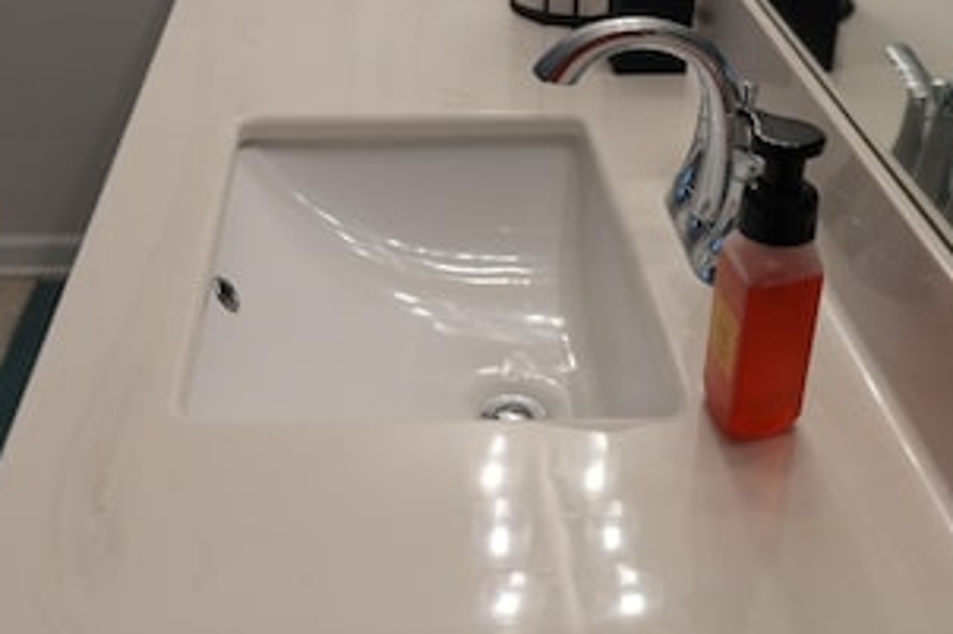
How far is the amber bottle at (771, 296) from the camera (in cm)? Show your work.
Opposite edges: (786, 117), (749, 443)
True span ≈ 18.6 cm
Span in pixels = √((786 - 749)² + (443 - 117)²) = 328 px
Focal length ≈ 1280 px
Distance from the camera = focal length × true span / span in pixels = 1280 × 18.6 / 328 = 72.6 cm
